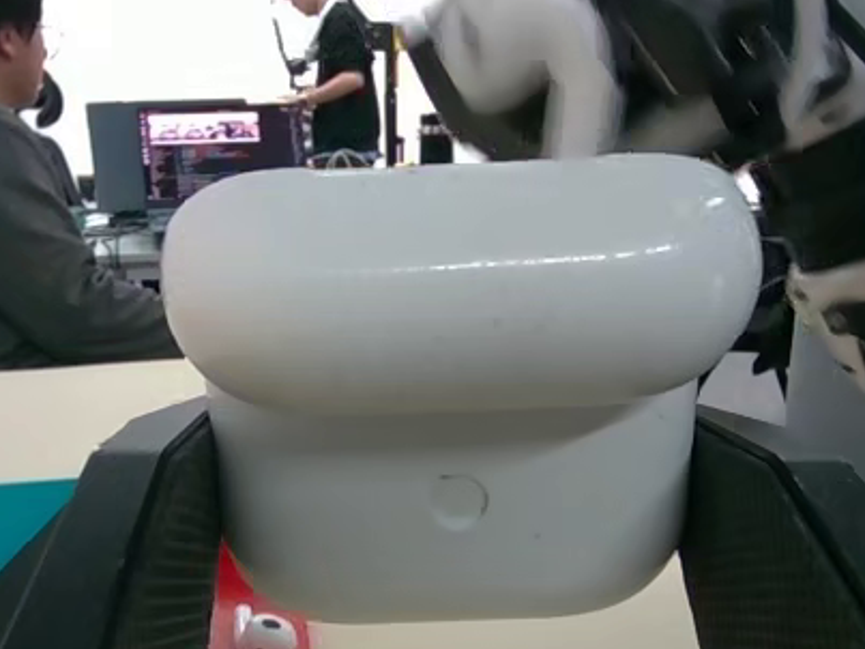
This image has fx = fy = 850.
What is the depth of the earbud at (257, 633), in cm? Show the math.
Actual size ≈ 2.0 cm
Endpoints: (235, 633), (295, 633)
Apparent size = 295 - 235 = 60 px
Distance from the camera = focal length * actual size / apparent size = 850 * 2.0 / 60 = 28.3 cm
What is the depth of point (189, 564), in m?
0.081
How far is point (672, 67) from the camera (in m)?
0.157
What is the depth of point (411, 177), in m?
0.081
